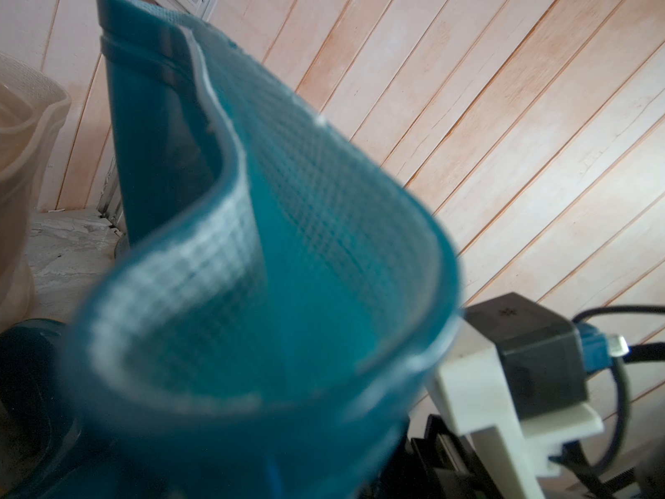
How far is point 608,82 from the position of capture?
1.420ft

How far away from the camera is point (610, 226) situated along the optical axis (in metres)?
0.469

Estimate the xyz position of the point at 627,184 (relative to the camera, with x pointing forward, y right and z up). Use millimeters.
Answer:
(455, 418, 87)

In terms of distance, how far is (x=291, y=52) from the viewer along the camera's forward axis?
456 millimetres

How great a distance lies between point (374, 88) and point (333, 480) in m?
0.493

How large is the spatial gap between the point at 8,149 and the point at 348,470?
198 millimetres

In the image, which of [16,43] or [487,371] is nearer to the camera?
[487,371]

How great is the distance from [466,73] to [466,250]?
0.825ft

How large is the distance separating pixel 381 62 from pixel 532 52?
204mm

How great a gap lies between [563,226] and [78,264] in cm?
74.6

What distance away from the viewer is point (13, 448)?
0.210m

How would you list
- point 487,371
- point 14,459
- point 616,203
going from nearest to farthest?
point 487,371 → point 14,459 → point 616,203

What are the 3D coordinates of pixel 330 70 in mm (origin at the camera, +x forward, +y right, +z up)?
(457, -7, 269)

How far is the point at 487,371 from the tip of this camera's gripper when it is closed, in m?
0.066

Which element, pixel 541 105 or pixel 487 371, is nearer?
pixel 487 371

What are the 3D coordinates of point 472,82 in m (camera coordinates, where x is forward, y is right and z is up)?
(0.446, 0.204, 0.230)

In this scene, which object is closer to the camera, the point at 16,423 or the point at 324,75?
the point at 16,423

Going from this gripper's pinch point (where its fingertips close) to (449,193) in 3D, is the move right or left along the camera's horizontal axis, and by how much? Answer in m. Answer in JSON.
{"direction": "right", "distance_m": 0.197}

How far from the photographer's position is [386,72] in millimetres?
452

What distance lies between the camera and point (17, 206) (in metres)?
0.134

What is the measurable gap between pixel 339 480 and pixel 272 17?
0.562 metres

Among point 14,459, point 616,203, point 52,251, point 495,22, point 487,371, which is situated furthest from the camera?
point 616,203

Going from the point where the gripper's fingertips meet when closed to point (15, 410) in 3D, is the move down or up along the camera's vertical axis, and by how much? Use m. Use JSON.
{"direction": "down", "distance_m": 0.075}

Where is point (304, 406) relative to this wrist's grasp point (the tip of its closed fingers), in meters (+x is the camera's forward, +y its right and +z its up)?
(-0.040, 0.006, 0.024)

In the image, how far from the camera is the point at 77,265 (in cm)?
38.1

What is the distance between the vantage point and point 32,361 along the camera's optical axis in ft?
0.679

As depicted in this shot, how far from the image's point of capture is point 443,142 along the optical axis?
1.529ft
